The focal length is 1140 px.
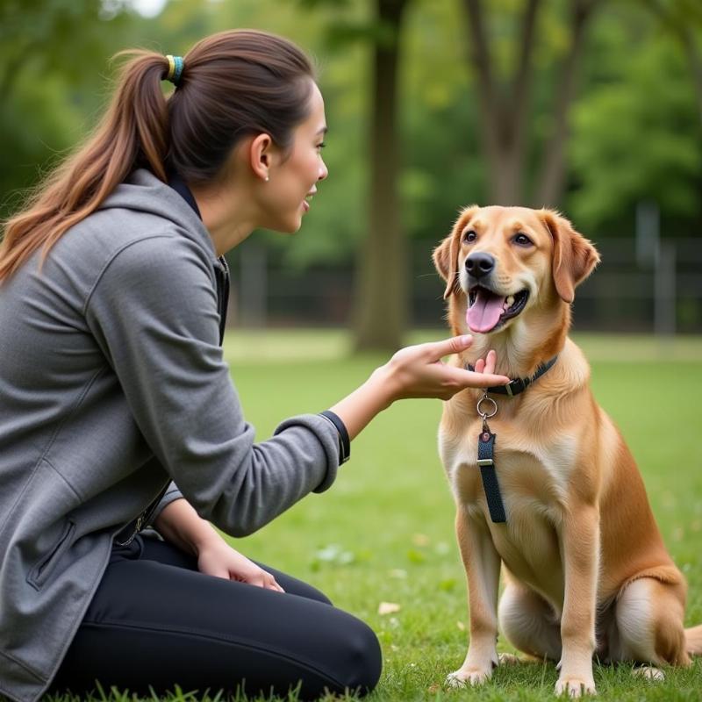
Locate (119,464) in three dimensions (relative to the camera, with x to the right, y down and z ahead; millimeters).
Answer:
(-614, 302, 3021)

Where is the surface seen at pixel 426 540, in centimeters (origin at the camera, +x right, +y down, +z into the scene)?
(47, 118, 708)

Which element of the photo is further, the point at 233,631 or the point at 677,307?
the point at 677,307

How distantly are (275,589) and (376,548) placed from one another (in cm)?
318

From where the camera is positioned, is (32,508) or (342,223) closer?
(32,508)

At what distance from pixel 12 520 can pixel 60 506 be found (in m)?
0.13

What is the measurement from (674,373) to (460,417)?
17970mm

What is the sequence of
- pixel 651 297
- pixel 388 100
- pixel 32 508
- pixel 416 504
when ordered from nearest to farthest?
pixel 32 508
pixel 416 504
pixel 388 100
pixel 651 297

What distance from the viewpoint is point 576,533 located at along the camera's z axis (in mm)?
3676

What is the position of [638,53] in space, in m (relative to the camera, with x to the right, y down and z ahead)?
(10.58, -10.97, 41.88)

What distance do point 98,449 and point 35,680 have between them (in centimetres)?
62

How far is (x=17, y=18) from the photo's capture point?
22.1m

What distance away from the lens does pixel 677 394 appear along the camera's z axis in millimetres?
16641

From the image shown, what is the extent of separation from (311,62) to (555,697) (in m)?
2.00

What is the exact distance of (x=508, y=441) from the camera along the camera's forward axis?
3740 millimetres

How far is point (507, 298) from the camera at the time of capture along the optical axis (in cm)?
394

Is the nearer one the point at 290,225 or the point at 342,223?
the point at 290,225

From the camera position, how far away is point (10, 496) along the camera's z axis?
297cm

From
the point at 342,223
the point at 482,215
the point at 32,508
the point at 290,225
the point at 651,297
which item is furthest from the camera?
the point at 342,223

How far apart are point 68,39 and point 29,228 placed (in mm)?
21668

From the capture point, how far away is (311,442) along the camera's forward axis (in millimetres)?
3166

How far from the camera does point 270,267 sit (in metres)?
39.9

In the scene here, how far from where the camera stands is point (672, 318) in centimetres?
3141
